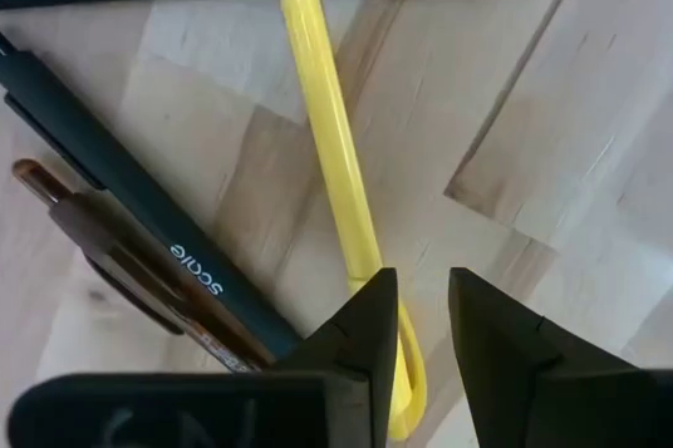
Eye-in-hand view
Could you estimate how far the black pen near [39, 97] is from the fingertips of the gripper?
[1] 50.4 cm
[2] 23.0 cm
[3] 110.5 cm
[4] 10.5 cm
4

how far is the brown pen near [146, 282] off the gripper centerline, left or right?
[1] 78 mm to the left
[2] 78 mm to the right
1

